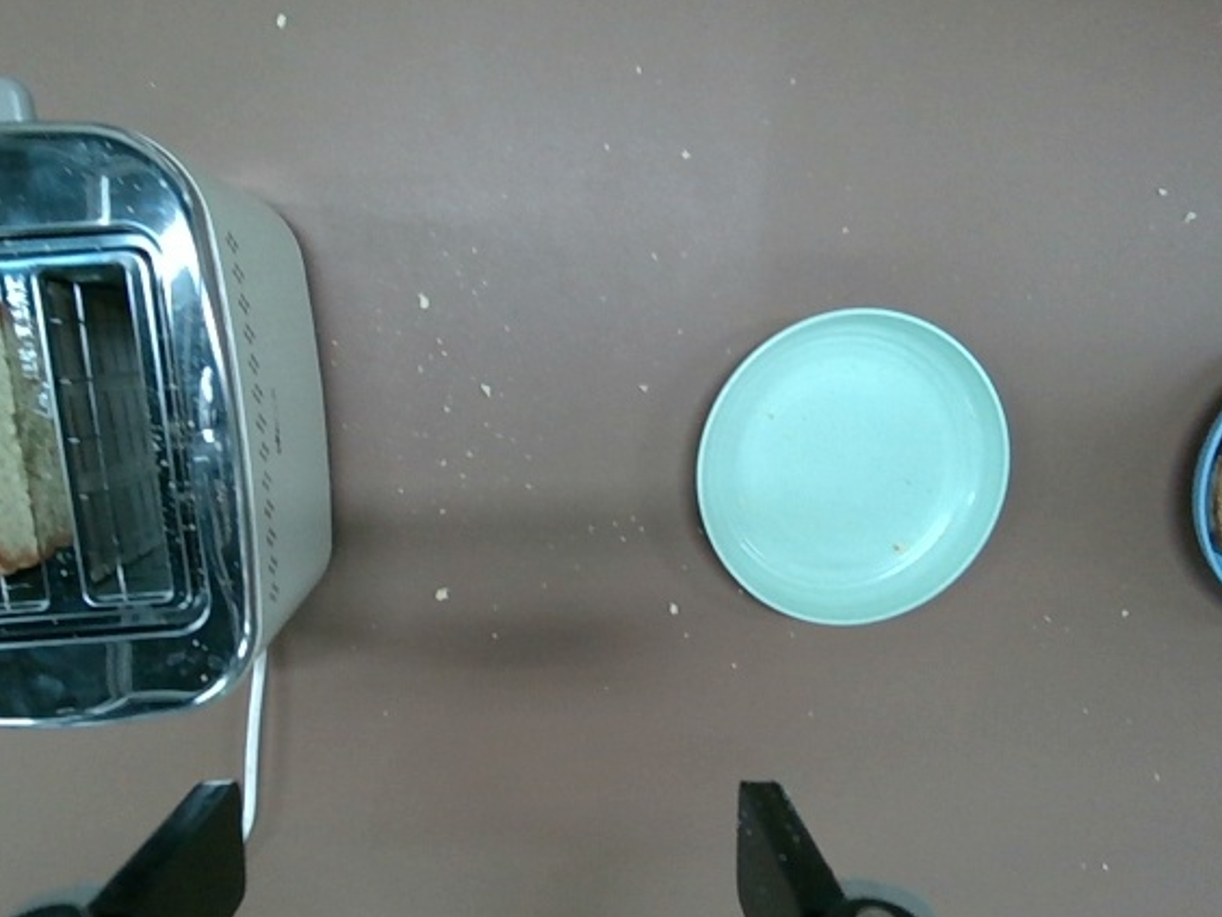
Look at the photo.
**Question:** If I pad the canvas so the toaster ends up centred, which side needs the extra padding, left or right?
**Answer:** left

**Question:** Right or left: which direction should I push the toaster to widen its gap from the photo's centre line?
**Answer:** left

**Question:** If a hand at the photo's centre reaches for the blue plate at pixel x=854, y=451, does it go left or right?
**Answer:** right

